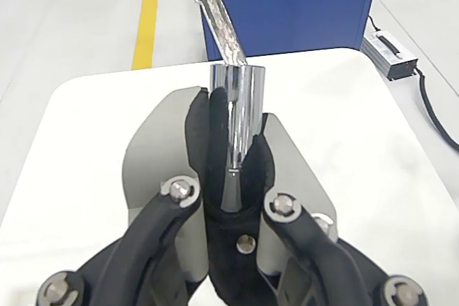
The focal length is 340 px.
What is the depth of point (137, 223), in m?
0.082
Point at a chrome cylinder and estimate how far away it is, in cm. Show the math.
Location: (237, 87)
Endpoints: (237, 66), (237, 211)
Size in pixels = 211 - 66 = 145 px
True size ≈ 4.8 cm
Depth = focal length × true size / size in pixels = 340 × 4.8 / 145 = 11.3 cm
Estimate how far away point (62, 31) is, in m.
1.874
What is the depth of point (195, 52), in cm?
166.3
